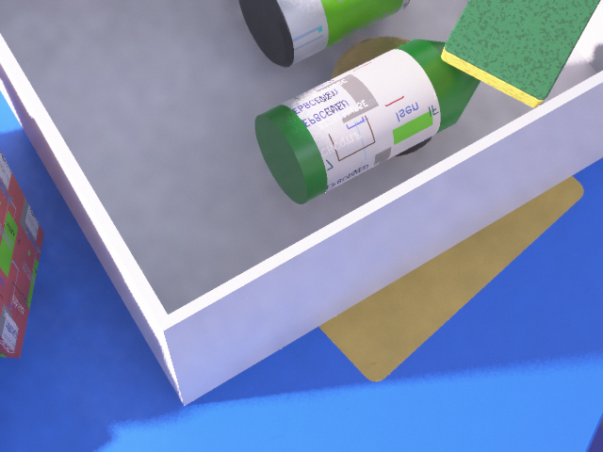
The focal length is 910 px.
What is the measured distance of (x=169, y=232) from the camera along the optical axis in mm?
627

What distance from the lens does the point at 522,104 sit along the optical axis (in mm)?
684

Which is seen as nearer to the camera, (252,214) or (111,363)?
(111,363)

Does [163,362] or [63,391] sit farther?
[63,391]

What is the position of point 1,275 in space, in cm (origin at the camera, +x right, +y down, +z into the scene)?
(-17.5, 2.9, 53.2)

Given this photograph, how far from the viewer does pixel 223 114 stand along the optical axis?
0.665m

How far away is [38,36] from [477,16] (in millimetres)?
331

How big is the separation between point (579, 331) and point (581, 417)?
0.192 feet

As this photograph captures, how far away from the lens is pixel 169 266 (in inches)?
24.29

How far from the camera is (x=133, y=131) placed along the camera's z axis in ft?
2.150

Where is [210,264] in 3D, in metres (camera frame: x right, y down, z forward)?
(-0.062, 0.026, 0.619)

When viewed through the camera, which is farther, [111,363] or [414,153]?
[414,153]

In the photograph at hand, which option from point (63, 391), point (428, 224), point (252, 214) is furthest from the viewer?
point (252, 214)

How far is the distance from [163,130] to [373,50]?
0.530 feet

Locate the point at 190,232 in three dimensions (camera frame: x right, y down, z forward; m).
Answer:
(-0.076, 0.004, 0.628)

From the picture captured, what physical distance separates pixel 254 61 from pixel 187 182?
0.112m

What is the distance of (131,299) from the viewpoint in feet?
1.716

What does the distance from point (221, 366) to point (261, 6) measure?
0.834ft

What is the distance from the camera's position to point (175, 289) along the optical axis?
24.05 inches

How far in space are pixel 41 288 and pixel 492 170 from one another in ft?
1.000

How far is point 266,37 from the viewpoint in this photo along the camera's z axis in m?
0.660

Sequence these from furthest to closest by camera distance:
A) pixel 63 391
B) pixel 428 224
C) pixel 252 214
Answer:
pixel 252 214 > pixel 63 391 > pixel 428 224

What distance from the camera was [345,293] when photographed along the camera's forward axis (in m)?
0.573
